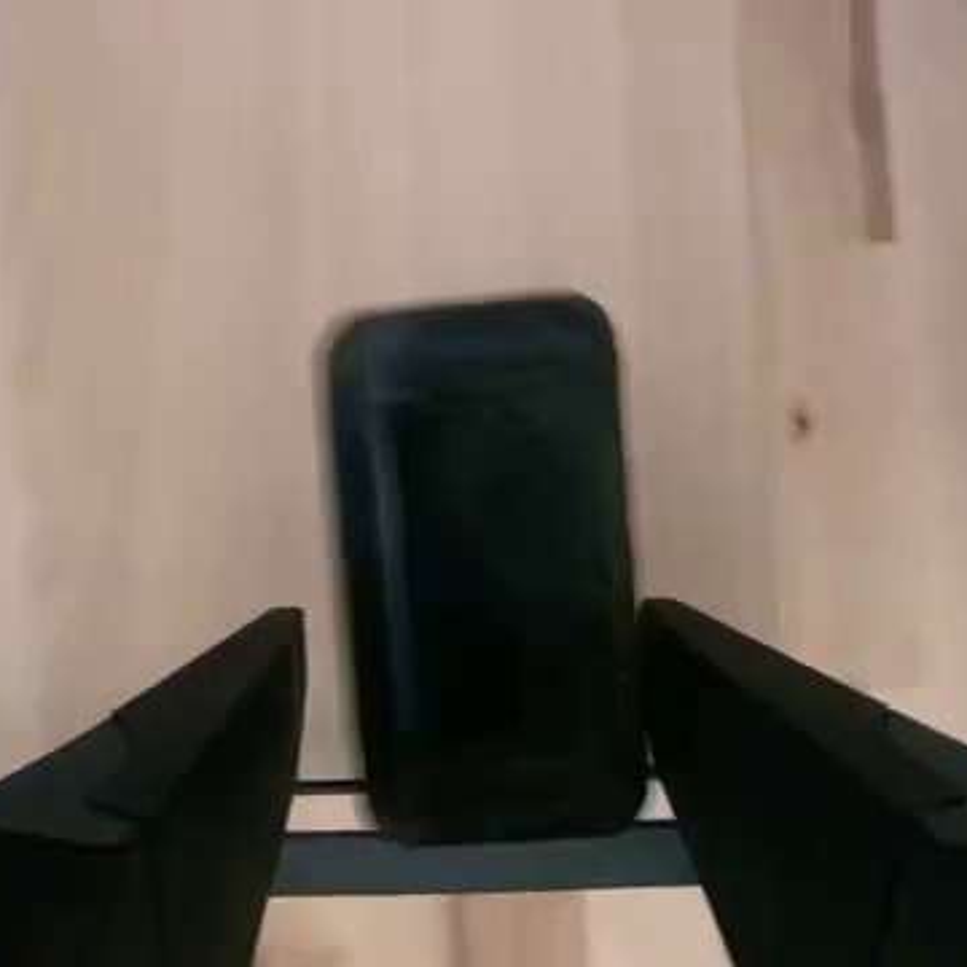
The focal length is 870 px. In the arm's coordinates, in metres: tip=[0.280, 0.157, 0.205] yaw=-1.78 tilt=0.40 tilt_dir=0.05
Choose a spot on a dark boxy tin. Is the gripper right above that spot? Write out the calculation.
Dark boxy tin: pixel (479, 484)
Going straight down, the gripper lands at: (484, 643)
Gap right in the image ~ 0.000 m
Gap up in the image ~ 0.019 m
Image right, in the arm's axes = (cos(yaw), sin(yaw)) = (cos(-1.78), sin(-1.78)) = (-0.208, -0.978)
Image up, in the arm's axes = (-sin(yaw), cos(yaw)) = (0.978, -0.208)
Move = gap right * image right + gap up * image up = 0.000 * (-0.208, -0.978) + 0.019 * (0.978, -0.208) = (0.019, -0.004) m
Target = tip + move = (0.280, 0.157) + (0.019, -0.004) = (0.299, 0.153) m
Distance to move = sqrt(0.019**2 + (-0.004)**2) = 0.019 m
Lined up (within 0.02 m)? 0.019 < 0.02, so yes
